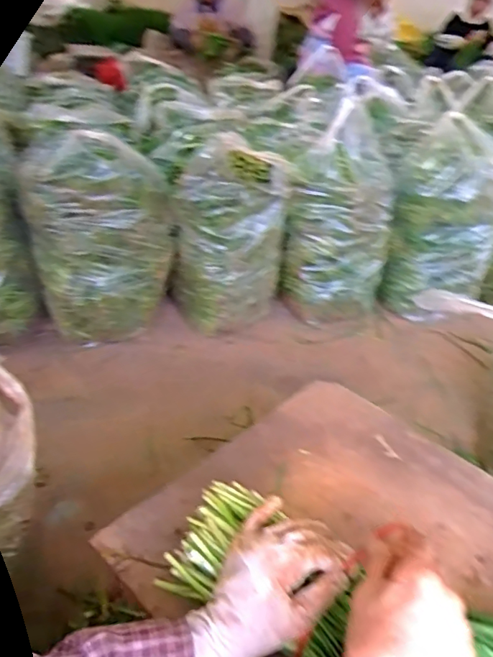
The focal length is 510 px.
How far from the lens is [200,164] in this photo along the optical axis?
45.92 inches

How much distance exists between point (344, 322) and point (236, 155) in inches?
24.43

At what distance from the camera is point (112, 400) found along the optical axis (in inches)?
46.89

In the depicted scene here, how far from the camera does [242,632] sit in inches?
15.35

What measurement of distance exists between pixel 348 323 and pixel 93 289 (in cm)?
75.9

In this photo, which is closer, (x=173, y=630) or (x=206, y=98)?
(x=173, y=630)

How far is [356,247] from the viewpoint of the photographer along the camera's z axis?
1420 mm

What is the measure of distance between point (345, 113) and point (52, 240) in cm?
77.1

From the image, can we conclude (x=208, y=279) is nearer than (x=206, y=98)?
Yes

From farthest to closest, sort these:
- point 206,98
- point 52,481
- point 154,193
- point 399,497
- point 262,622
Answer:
point 206,98, point 154,193, point 52,481, point 399,497, point 262,622

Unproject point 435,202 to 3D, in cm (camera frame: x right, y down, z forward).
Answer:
(52.0, -34.7, 140.1)

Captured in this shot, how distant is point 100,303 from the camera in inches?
49.31

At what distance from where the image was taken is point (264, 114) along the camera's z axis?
1.605m

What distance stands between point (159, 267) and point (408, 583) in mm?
1055

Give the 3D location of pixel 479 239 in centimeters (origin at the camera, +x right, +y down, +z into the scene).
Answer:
(66.6, -25.6, 145.3)

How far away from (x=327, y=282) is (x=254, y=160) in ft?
1.401

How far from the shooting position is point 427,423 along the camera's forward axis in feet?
4.108

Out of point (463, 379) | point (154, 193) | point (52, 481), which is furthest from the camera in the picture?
point (463, 379)

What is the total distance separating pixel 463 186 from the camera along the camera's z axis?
4.478 feet

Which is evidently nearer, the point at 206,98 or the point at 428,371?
the point at 428,371

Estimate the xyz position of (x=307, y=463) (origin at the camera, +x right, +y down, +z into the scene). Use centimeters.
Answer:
(7.8, 17.4, 65.3)

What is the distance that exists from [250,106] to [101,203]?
683 mm

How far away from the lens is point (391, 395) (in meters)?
1.309
